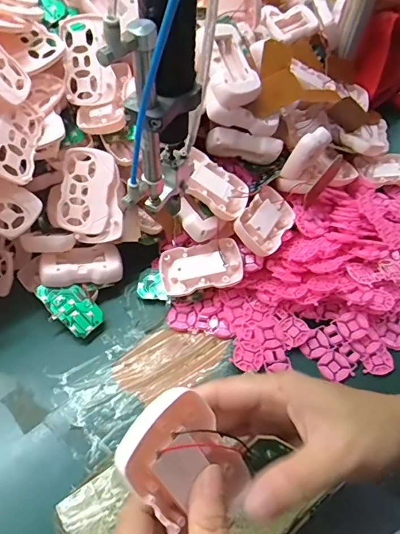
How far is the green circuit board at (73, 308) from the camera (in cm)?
43.8
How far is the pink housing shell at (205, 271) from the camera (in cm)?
45.4
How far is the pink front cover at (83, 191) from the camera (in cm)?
43.9
